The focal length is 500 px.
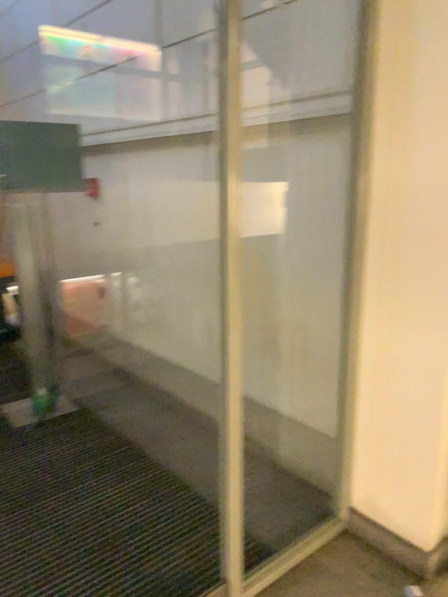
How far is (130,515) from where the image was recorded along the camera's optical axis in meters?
2.25

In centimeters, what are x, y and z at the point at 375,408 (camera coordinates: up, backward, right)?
(-47, -201, 62)

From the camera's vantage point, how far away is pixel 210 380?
3133mm

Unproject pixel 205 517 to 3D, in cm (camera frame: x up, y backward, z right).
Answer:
(-101, -222, -8)

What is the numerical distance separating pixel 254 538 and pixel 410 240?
137 cm

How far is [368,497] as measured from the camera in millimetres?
2092

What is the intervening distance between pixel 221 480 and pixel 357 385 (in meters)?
0.67

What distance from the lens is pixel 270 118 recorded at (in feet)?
7.55

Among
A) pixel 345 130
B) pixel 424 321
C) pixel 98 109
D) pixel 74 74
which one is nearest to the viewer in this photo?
pixel 424 321

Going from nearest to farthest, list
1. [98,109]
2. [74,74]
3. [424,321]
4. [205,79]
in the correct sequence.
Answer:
1. [424,321]
2. [205,79]
3. [98,109]
4. [74,74]

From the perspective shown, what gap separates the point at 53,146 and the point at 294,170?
4.97 ft

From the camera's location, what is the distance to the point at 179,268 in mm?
3191

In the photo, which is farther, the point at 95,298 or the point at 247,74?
the point at 95,298

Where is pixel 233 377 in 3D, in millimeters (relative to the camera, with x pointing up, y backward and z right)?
(-269, -1556, 32)

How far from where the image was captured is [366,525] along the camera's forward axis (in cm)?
209

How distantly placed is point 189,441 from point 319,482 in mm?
781

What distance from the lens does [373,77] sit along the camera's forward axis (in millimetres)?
1758

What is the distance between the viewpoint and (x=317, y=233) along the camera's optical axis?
7.46 ft

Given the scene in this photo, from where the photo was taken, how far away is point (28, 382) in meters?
3.73

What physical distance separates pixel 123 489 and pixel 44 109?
136 inches

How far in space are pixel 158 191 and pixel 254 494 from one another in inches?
76.0

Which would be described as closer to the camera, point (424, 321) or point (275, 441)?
point (424, 321)

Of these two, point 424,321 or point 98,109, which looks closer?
point 424,321
